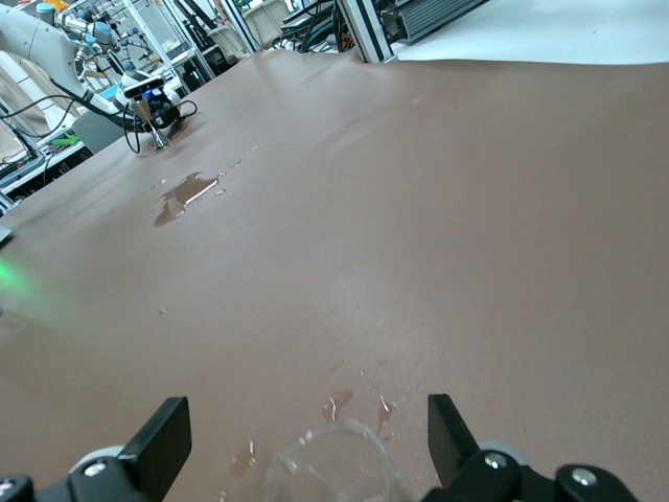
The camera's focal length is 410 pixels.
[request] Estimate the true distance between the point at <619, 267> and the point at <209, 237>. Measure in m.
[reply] 0.405 m
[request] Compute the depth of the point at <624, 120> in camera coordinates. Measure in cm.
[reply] 29.6 cm
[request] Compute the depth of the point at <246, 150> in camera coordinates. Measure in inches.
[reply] 26.9 in
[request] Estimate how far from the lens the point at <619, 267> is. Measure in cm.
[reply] 21.0 cm
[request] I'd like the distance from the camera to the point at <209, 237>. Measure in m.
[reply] 0.482 m
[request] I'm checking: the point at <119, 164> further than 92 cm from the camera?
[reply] Yep
